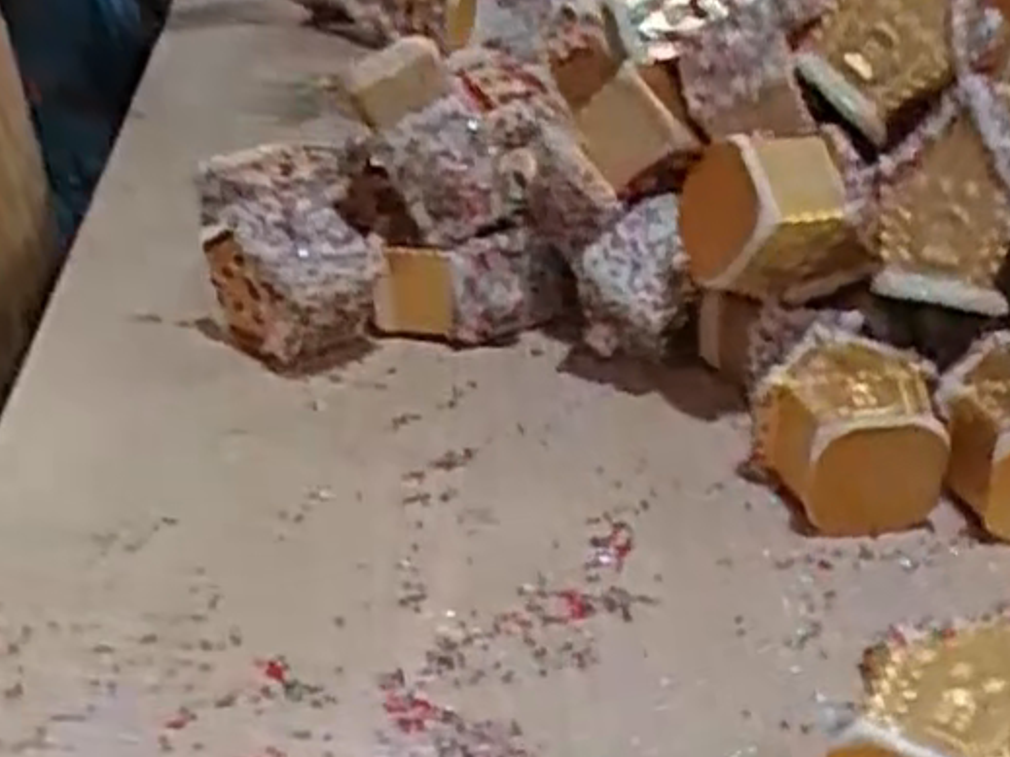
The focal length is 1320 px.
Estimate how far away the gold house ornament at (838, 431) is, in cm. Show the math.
Endpoints: (838, 326), (838, 537)
Physical size ≈ 7.8 cm
Apparent size = 537 − 326 = 211 px
Distance = focal length × physical size ÷ apparent size = 1320 × 7.8 ÷ 211 = 48.8 cm
